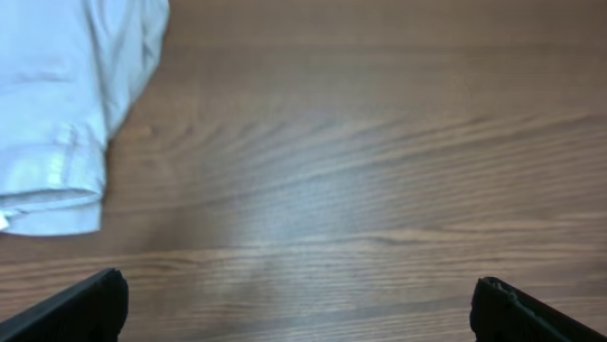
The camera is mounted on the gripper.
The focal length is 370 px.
(1) depth from camera for the surface at (566, 285)
Solution: approx. 0.401 m
(2) Taking depth into account, what's the distance between the surface at (213, 288) and the surface at (361, 55)?
Solution: approx. 0.294 m
(3) Tell me the distance between the camera and the surface at (175, 22).
Solution: approx. 0.385 m
